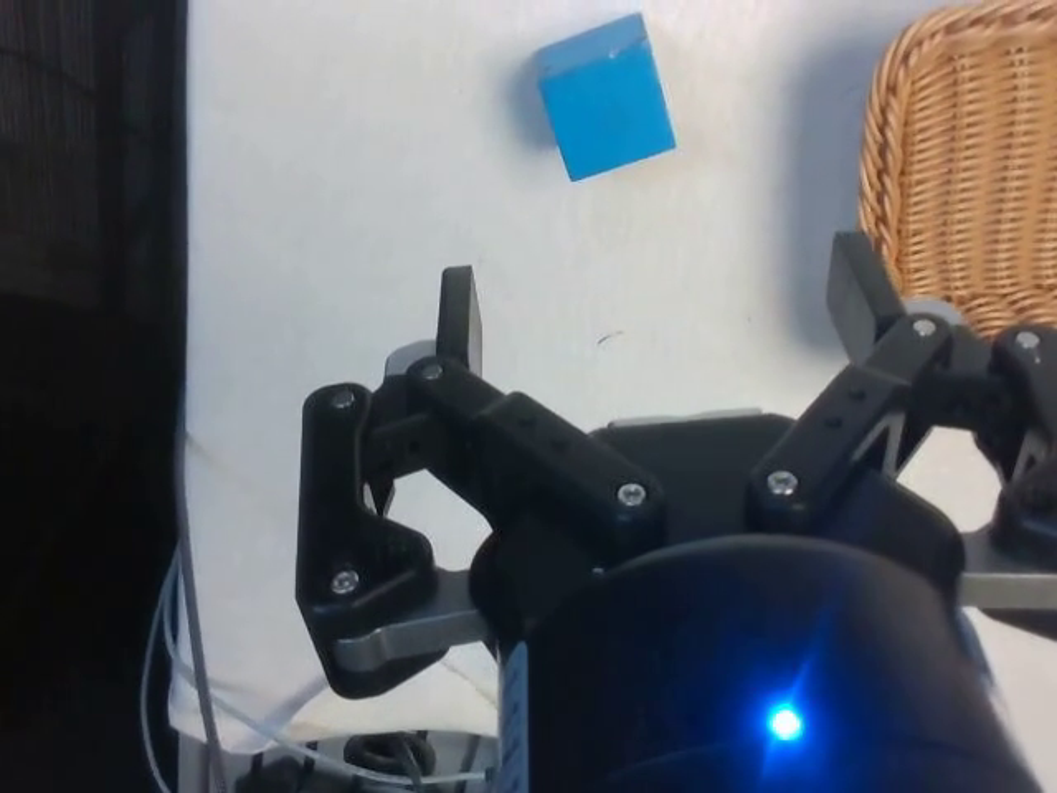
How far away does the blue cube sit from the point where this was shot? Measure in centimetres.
43.4
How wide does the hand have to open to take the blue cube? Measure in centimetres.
5.0
